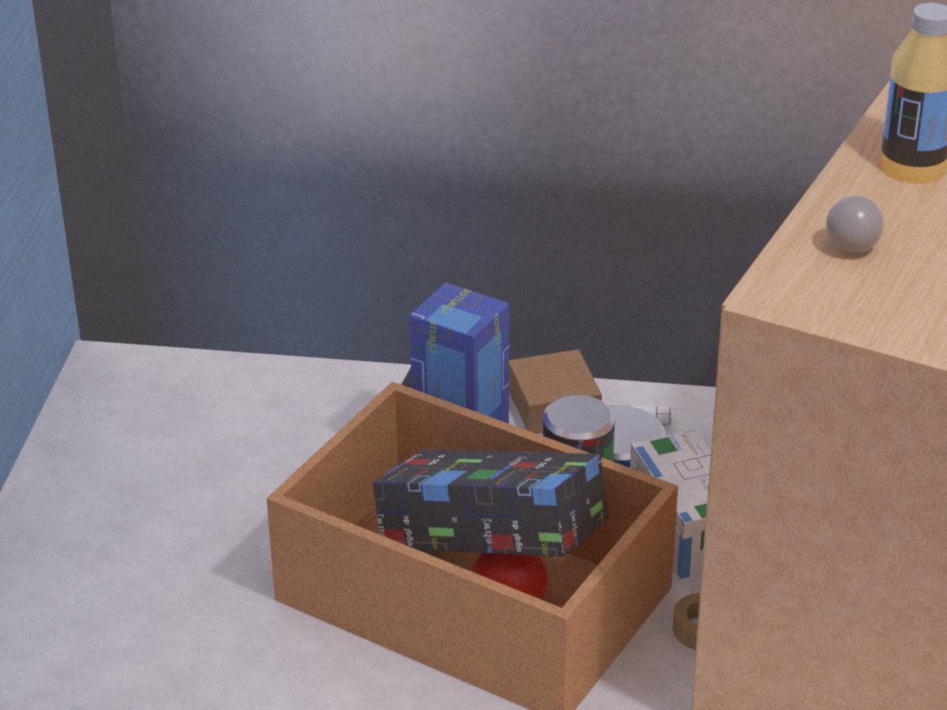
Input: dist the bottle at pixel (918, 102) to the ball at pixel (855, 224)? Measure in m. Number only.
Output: 0.13
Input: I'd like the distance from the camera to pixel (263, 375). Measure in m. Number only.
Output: 2.17
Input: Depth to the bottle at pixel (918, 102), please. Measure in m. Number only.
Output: 1.60
